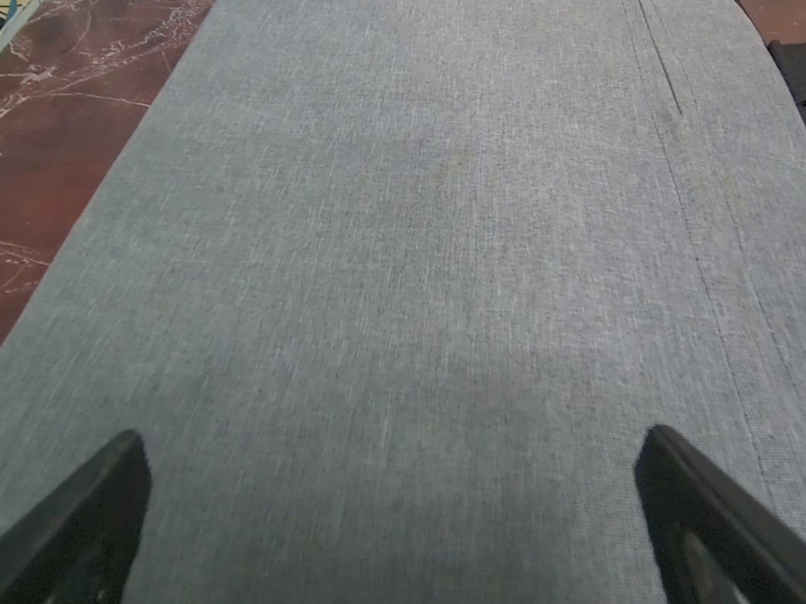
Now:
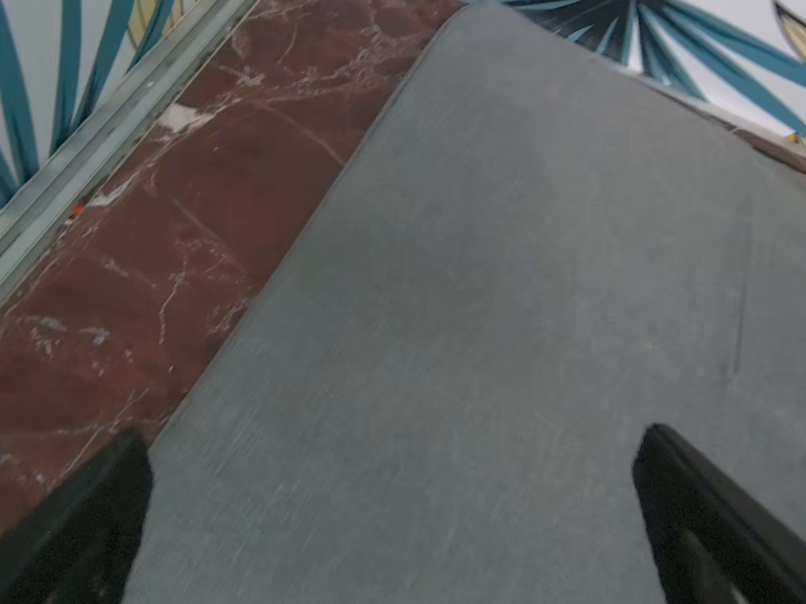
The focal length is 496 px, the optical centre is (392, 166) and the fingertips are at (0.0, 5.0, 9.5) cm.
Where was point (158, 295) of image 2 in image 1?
out of view
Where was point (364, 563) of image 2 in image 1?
[259, 526]
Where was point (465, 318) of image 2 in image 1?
[342, 177]
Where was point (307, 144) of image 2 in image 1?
[122, 111]
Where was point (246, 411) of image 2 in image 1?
[38, 400]
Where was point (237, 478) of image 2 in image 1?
[27, 498]
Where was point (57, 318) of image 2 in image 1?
out of view
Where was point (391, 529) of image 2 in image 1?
[294, 459]
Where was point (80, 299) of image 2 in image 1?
out of view
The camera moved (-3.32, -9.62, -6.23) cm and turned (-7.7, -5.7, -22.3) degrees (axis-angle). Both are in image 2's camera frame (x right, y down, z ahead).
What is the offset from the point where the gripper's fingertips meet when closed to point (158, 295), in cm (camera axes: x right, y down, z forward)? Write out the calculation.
In image 1: out of view, so can't triangulate
Depth ≈ 26.6 cm
Right of the camera ≈ -12.5 cm
Down from the camera ≈ 6.5 cm
Offset = (right, down, depth) − fingertips = (-12.5, 6.5, 26.6) − (0.0, 5.0, 9.5) = (-12.5, 1.5, 17.1) cm
Between the fingers? no
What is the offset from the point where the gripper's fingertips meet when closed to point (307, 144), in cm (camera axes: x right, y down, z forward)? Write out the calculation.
In image 1: (122, 111)
Lens distortion: small
Corrected for the turn = (122, 111) rotated by (7.7, 5.7, 22.3) degrees = (226, -42)
Shift in y = -42 − 144 = -186 px
Pixels from centre = -42 − 166 = -208 px
Depth = (focal length × move down − pixels from centre × move ahead) / shift = (496 × (-9.62) − (-208) × (-6.23)) / (-186) = (-4771.52 − 1295.84) / (-186) = -6067.36 / (-186) = 32.6 cm
Right of the camera = (x − centre x) × depth / focal length = (307 − 392) × 32.6 / 496 = -5.6 cm
Down from the camera = (y − centre y) × depth / focal length = (144 − 166) × 32.6 / 496 = -1.4 cm
Offset = (right, down, depth) − fingertips = (-5.6, -1.4, 32.6) − (0.0, 5.0, 9.5) = (-5.6, -6.4, 23.1) cm
Between the fingers? no
